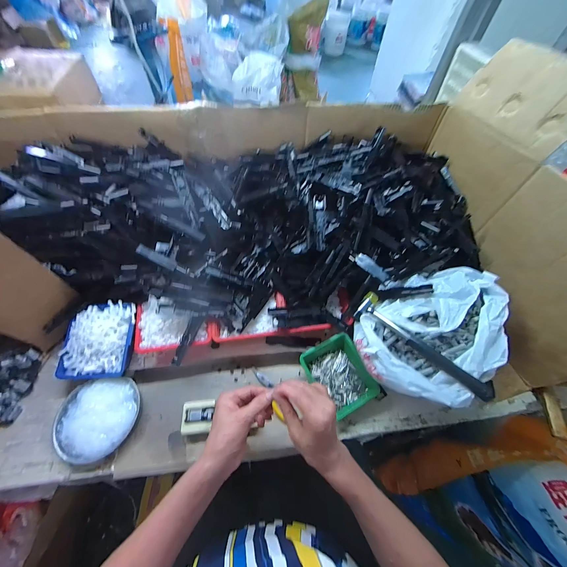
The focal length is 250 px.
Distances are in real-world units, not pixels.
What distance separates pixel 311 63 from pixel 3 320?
2.55 m

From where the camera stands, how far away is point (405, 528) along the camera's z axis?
33.1cm

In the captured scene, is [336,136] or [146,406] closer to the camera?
[146,406]

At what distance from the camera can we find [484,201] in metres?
0.51

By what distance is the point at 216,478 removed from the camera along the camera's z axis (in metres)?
0.32

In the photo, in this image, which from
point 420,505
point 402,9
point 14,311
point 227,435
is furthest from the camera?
point 402,9

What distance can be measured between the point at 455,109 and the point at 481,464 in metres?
0.88

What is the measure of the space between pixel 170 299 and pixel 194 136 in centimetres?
35.0

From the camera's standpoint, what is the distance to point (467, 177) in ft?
1.76

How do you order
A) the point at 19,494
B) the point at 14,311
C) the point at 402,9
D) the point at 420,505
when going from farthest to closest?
the point at 402,9 > the point at 420,505 > the point at 19,494 > the point at 14,311

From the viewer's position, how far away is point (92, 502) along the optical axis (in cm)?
69.5

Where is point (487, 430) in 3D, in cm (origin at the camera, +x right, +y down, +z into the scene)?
(59.3, 42.7, 72.4)

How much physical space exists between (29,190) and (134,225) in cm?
16.4

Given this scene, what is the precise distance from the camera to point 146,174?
0.51 meters

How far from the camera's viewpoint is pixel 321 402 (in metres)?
0.33

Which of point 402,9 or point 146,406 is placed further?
point 402,9

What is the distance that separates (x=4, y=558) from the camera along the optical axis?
60.4 cm

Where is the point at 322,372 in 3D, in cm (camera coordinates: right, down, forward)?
(7.7, 17.5, 49.0)

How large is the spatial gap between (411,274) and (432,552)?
0.41 m

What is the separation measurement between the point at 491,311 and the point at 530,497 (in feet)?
1.63

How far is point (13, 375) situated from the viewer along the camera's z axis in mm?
459

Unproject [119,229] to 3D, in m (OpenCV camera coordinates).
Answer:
(-0.318, -0.105, 0.481)

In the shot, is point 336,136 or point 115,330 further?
point 336,136
